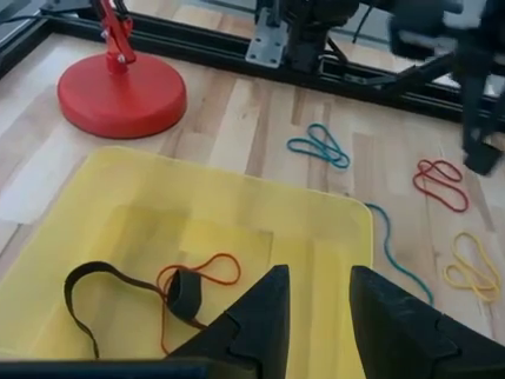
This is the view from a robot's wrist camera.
Input: In this image, how far are the gripper's fingertips from the translucent yellow bin at (151,211) (centimetres)?
Output: 30.5 centimeters
